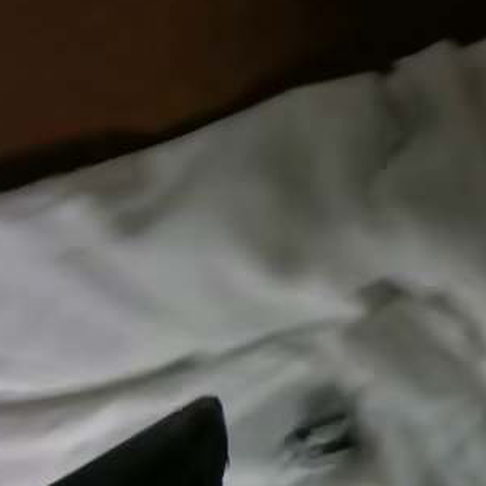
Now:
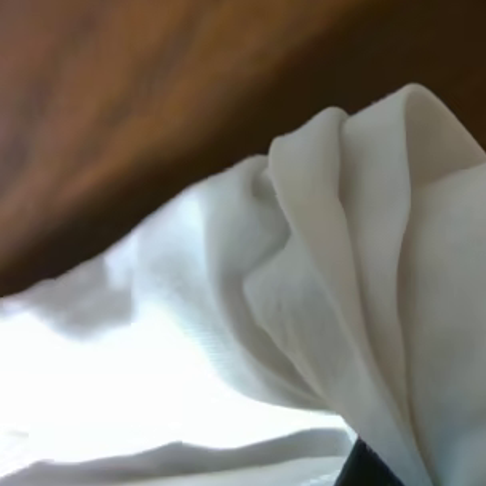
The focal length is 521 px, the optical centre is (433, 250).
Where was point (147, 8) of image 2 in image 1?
out of view
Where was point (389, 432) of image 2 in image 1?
moved
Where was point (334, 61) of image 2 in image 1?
out of view
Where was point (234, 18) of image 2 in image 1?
out of view
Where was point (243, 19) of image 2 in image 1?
out of view
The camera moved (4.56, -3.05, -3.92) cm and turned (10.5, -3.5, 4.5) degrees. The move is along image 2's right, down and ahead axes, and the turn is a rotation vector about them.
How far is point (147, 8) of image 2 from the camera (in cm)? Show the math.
In image 1: out of view, so can't triangulate
Estimated depth: about 14.5 cm
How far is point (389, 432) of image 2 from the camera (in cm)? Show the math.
In image 1: it moved, so can't triangulate
Estimated depth: about 7.9 cm
